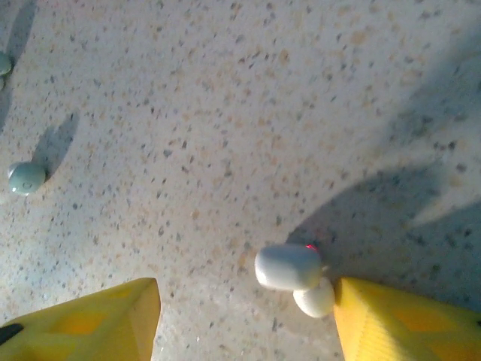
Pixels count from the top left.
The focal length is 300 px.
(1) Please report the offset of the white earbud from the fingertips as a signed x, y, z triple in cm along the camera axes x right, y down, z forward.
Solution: (1.3, -1.0, -0.6)
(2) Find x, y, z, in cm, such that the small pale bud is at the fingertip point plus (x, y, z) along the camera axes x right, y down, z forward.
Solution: (-12.1, -3.8, 6.9)
